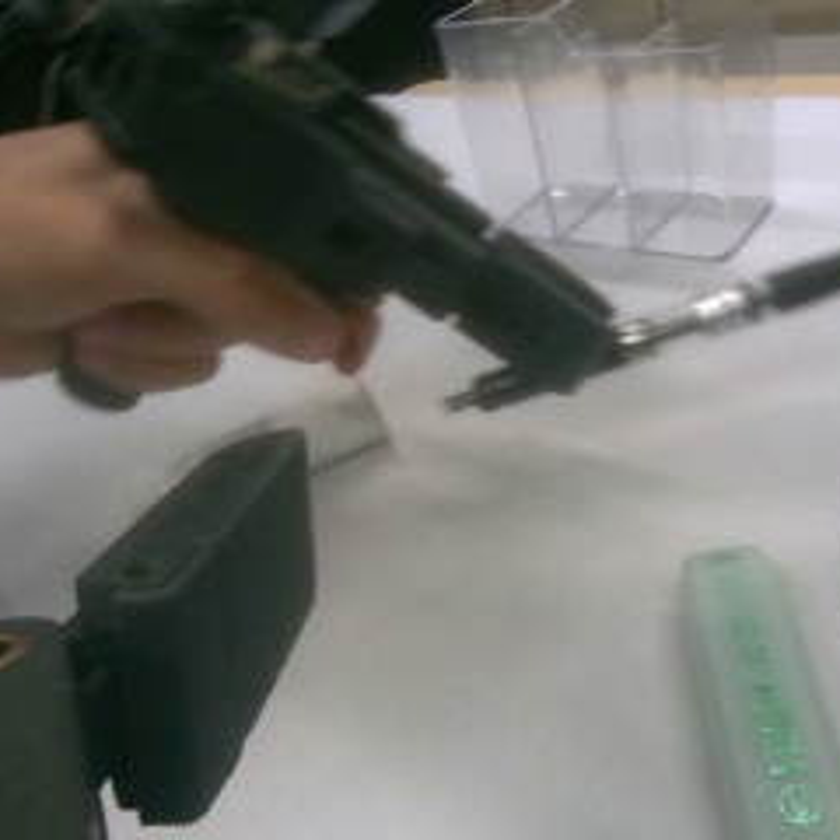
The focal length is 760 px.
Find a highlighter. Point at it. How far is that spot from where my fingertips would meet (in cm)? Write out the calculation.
Where the fingertips would meet: at (573, 464), depth: about 11.2 cm
Highlighter: at (764, 698), depth: about 15.7 cm
Ahead = object depth - fingertip depth = 15.7 - 11.2 = 4.5 cm
Right of the fingertips: about 4.3 cm
Down from the fingertips: about 5.1 cm
Straight-line distance = sqrt(ahead^2 + right^2 + down^2) = sqrt(4.5^2 + 4.3^2 + 5.1^2) = 8.0 cm
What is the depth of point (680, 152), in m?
0.299
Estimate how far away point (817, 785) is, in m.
0.141
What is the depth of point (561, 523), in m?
0.228
